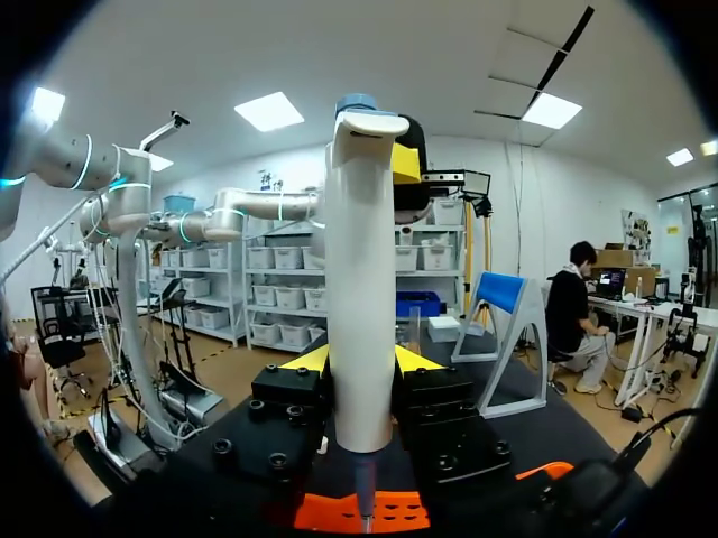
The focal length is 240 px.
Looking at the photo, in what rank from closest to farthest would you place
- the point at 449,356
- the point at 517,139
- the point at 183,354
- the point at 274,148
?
the point at 449,356 → the point at 183,354 → the point at 517,139 → the point at 274,148

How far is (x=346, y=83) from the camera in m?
1.695

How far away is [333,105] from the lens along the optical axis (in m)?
2.055

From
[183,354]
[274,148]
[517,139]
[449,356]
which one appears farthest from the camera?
[274,148]

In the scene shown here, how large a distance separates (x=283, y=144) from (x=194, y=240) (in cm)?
261.4

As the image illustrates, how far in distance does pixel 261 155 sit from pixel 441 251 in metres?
2.823

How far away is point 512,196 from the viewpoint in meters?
2.438

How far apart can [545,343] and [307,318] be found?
2638 mm

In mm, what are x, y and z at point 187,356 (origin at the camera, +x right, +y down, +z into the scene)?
(-1385, 752, 1373)

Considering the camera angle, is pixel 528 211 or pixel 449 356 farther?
pixel 528 211

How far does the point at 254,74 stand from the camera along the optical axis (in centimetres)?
139.1

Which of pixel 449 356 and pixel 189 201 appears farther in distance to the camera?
pixel 189 201

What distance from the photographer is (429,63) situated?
135.6 cm

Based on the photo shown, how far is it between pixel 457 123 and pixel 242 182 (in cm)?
303.0

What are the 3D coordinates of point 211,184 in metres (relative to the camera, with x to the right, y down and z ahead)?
(-2.528, -1.287, 3.197)

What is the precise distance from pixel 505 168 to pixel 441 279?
166.6cm

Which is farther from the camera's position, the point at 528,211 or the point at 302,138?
the point at 302,138

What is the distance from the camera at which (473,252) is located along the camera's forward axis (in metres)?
2.488

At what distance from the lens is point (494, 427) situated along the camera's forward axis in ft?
0.975

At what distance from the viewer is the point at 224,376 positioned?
1.735m

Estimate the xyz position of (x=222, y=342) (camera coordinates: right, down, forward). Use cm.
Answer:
(-182.3, 104.5, 254.5)

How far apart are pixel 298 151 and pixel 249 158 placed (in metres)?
0.864

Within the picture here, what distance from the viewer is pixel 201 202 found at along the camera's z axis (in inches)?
127.32
